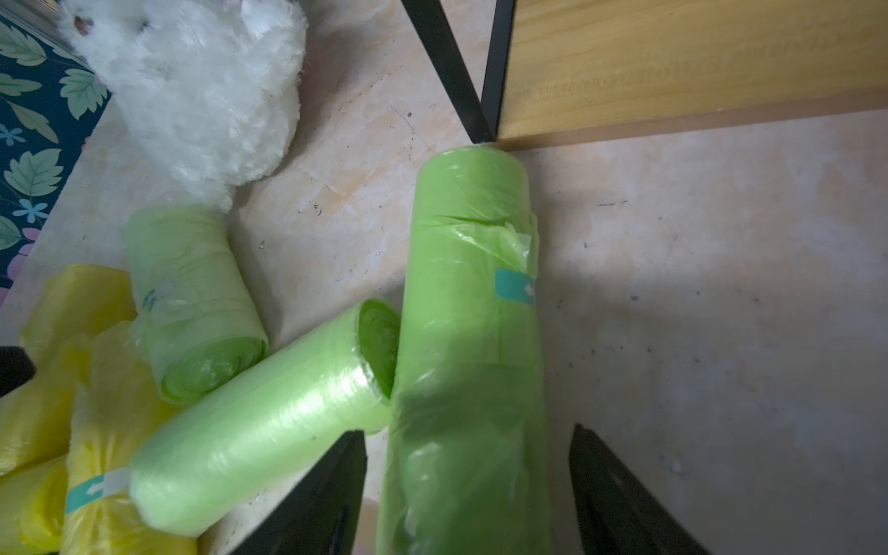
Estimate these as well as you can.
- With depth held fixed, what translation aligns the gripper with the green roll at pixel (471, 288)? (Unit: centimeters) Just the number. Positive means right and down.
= [-0.1, -3.7]
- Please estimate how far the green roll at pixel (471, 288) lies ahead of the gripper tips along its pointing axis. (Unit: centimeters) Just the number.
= 2.7
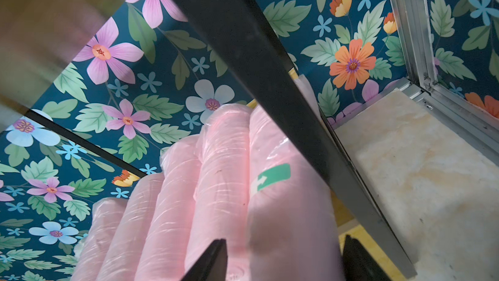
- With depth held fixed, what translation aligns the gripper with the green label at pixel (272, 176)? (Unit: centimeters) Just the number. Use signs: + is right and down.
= [-0.8, -2.4]
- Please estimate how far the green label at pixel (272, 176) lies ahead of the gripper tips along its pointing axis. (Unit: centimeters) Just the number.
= 2.1
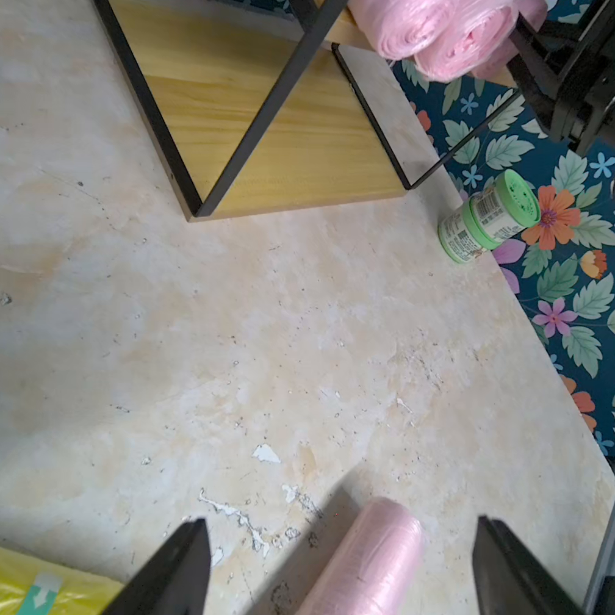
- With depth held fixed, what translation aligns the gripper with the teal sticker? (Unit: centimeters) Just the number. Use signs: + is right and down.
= [-12.0, +7.9]
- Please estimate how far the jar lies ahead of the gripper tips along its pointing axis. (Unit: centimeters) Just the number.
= 41.6
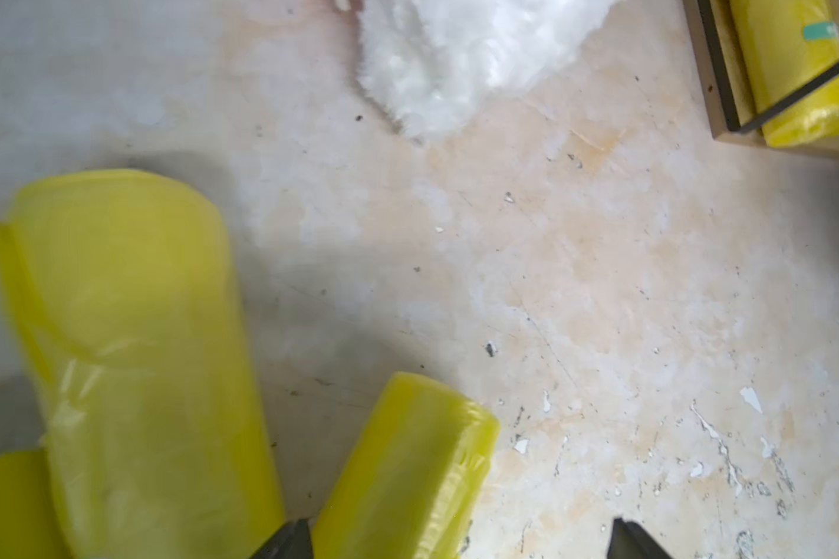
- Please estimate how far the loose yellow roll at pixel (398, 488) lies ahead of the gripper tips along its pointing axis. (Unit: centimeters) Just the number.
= 3.0
